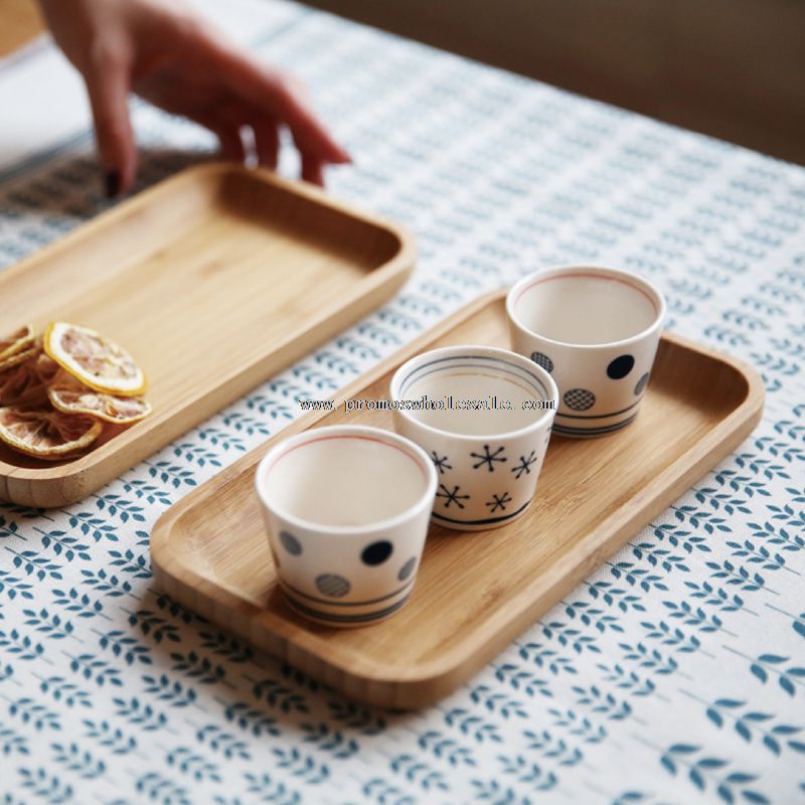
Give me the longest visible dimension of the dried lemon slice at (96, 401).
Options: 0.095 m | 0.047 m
0.047 m
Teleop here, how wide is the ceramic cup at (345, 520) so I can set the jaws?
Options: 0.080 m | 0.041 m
0.080 m
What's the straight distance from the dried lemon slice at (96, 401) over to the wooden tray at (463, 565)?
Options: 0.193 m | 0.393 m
0.193 m
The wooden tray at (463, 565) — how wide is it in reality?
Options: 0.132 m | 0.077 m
0.132 m
